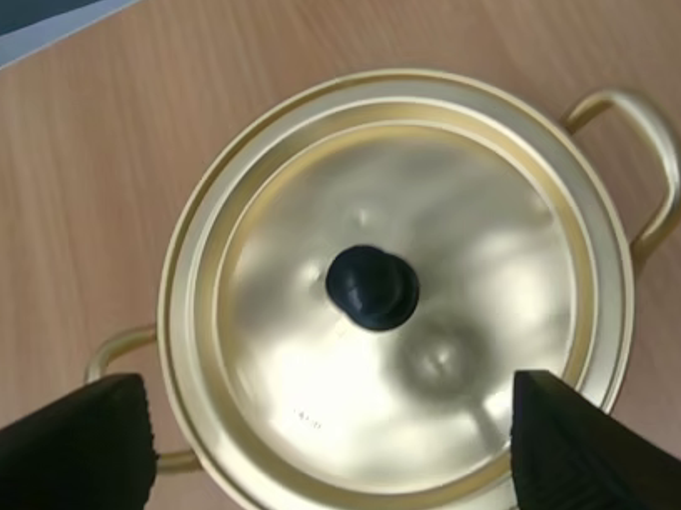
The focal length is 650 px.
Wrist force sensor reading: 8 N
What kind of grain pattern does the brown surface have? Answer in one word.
Wood
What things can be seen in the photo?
Lidded pot, wooden surface, gripper fingers
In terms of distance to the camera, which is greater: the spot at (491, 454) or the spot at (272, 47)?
spot at (272, 47)
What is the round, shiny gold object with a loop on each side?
It is a metal cooking pot with its lid on.
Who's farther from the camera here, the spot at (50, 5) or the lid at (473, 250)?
spot at (50, 5)
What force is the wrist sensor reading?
The wrist force sensor reads 8 N.
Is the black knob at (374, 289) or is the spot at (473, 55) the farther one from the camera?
spot at (473, 55)
